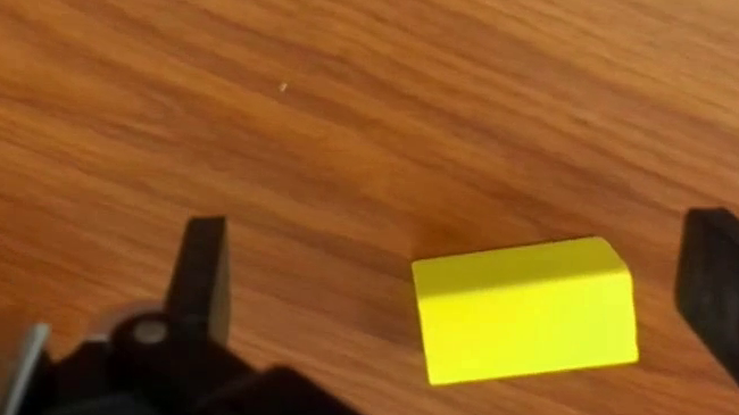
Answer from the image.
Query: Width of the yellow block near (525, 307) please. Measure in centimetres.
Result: 3.8 centimetres
